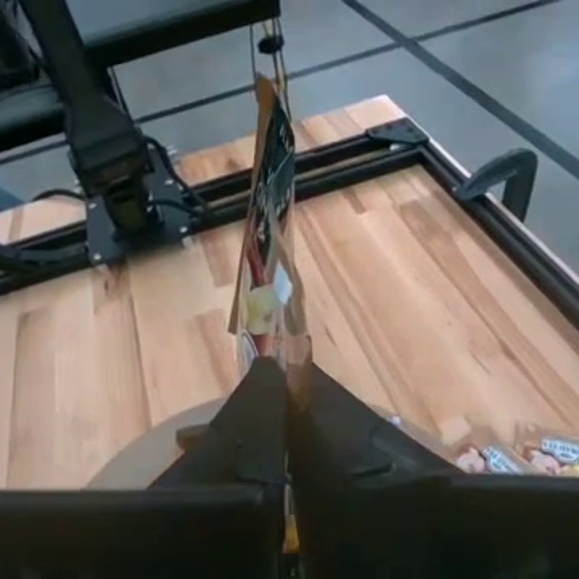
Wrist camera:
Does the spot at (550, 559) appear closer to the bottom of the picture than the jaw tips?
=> yes
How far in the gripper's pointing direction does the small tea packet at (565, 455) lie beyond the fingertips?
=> 219 millimeters
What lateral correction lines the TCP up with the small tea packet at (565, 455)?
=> 236 millimeters right
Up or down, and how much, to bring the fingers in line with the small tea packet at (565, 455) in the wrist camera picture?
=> 191 millimeters down
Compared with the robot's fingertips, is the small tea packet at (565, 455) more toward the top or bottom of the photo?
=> bottom
